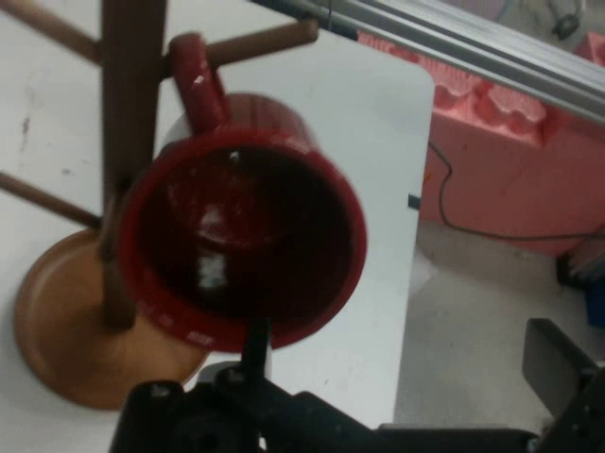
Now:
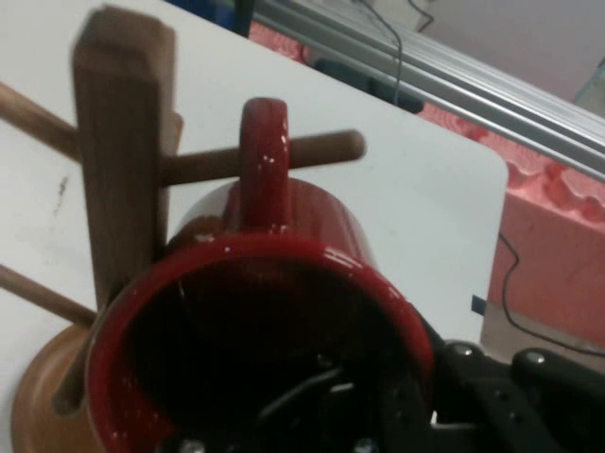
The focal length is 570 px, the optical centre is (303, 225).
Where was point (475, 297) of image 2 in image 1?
[410, 196]
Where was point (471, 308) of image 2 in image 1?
[408, 204]
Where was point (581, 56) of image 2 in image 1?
out of view
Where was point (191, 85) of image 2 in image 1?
hidden
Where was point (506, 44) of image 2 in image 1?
out of view
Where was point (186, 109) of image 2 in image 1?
hidden
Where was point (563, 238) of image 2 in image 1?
[495, 152]
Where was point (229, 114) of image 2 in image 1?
hidden
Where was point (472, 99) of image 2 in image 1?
[401, 24]
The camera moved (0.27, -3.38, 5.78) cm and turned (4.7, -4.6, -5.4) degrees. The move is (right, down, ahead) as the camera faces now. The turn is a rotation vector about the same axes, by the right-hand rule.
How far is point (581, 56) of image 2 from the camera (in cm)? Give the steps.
Same point in image 1: out of view, so can't triangulate
Estimated depth: about 92.1 cm
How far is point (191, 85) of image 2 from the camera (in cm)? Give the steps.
Same point in image 1: hidden, so can't triangulate
Estimated depth: about 58.1 cm
